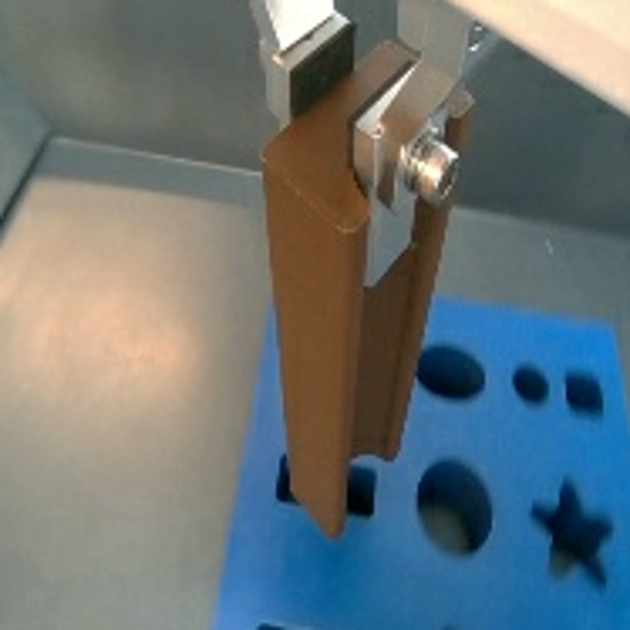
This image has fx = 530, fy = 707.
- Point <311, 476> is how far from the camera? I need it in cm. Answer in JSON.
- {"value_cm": 19.9}
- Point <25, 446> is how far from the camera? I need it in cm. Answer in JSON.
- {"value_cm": 36.1}
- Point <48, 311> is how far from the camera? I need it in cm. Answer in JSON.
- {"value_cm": 41.1}
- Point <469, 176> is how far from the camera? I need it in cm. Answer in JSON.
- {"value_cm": 45.0}
